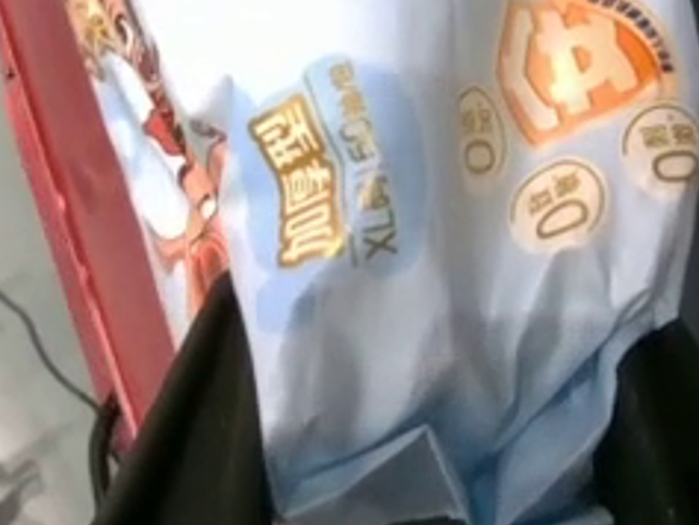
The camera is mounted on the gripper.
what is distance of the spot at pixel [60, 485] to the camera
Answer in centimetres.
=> Approx. 101.6 cm.
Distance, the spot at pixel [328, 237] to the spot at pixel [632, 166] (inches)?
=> Approx. 1.3 in.
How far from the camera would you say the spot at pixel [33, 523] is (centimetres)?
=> Approx. 100.7 cm.
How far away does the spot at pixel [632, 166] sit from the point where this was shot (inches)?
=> Approx. 3.8 in.
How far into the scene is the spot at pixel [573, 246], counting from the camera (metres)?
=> Approx. 0.097 m.
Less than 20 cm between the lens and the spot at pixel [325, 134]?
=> Yes.
